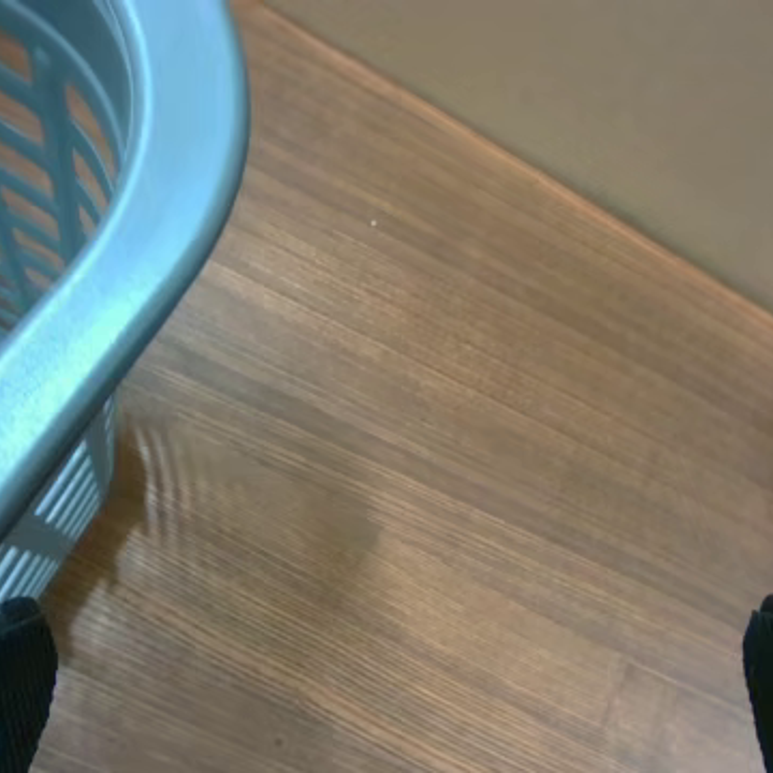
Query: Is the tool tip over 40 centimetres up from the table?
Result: no
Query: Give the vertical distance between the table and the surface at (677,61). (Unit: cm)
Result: ~12.6 centimetres
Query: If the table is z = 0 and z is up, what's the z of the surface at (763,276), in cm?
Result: ~2.3 centimetres
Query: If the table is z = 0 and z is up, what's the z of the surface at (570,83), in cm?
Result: ~7.7 centimetres
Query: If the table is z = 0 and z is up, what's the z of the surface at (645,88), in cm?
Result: ~10.1 centimetres
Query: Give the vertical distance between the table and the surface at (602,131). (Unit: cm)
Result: ~5.7 centimetres
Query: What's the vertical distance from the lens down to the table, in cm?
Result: ~38.4 centimetres
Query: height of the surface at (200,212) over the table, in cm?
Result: ~28.6 centimetres
